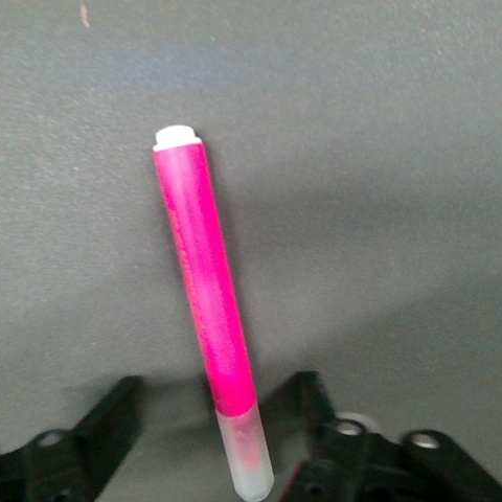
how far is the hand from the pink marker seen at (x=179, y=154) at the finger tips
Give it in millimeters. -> ~102 millimeters
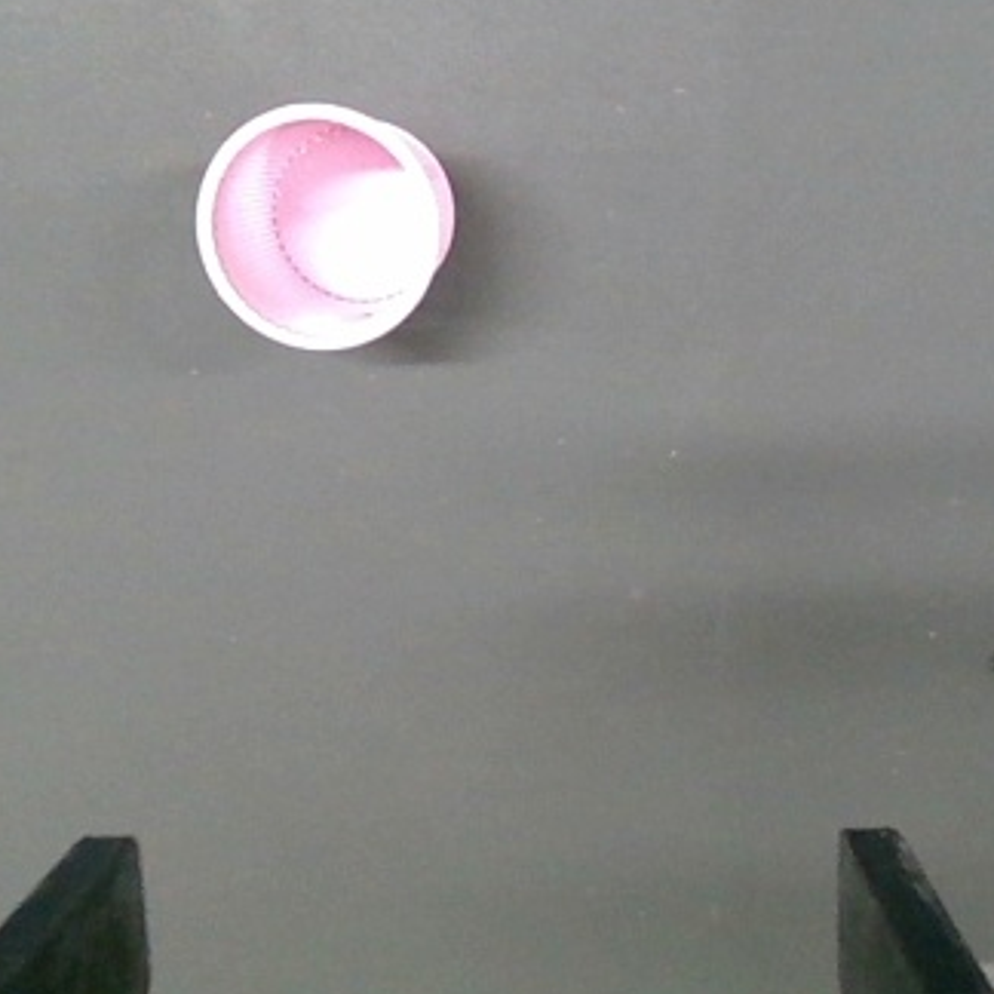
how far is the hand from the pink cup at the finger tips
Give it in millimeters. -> ~417 millimeters
